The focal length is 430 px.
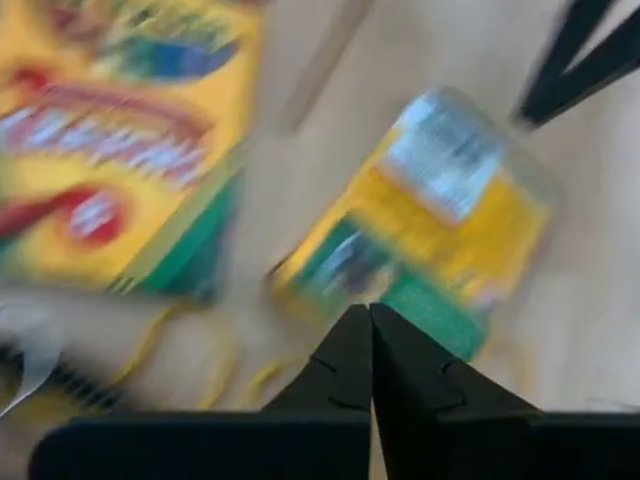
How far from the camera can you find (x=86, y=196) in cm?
11.7

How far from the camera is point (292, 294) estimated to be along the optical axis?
135 millimetres

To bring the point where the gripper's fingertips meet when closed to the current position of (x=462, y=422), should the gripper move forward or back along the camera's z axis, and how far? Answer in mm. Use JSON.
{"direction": "back", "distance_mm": 57}

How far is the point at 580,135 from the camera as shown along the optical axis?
20.7cm

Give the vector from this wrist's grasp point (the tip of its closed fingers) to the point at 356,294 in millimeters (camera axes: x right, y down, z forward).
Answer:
(-1, -3, 25)

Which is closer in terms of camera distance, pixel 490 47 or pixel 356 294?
pixel 356 294

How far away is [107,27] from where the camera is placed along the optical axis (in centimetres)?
12.7

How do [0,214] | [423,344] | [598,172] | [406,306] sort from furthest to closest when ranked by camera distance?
[598,172] → [406,306] → [0,214] → [423,344]

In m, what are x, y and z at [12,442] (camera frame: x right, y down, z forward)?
(-0.075, 0.049, 0.105)

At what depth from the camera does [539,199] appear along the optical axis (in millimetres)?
180

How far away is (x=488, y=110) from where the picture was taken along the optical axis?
19.2 centimetres

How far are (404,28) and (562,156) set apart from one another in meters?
0.09

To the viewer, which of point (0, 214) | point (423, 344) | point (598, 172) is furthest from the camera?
point (598, 172)

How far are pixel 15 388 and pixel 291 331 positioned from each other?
0.07 meters

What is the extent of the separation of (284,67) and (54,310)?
0.369ft

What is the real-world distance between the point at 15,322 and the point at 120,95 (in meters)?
0.07

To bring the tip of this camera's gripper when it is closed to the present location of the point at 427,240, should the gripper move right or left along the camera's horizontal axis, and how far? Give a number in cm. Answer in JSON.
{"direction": "right", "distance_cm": 2.4}

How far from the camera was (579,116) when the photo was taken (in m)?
0.21

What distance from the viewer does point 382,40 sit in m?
0.18

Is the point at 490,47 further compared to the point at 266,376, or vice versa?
the point at 490,47

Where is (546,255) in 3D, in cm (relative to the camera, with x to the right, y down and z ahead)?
(9.5, 0.6, 17.8)

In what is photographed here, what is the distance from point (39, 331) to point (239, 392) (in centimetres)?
5.5

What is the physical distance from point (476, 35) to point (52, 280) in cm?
20.1

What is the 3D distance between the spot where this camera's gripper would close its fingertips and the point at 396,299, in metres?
0.03

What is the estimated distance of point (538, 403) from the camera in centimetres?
15.7

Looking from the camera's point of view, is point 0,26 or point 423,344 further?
point 0,26

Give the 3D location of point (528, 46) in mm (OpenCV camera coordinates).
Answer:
(105, -97, 214)
